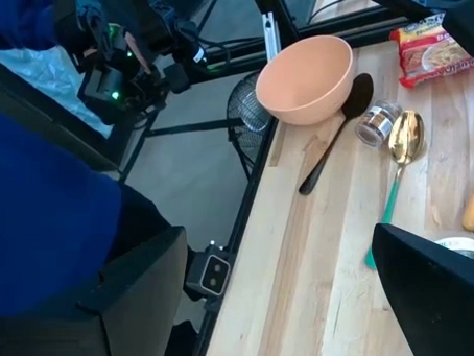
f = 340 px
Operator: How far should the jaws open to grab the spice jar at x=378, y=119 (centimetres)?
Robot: 4.0 centimetres
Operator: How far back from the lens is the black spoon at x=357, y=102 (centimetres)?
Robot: 49.7 centimetres
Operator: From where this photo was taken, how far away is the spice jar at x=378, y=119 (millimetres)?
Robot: 427 millimetres
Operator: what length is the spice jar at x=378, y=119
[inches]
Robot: 2.3 inches
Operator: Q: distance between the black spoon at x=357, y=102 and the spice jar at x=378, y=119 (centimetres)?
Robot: 7.9 centimetres
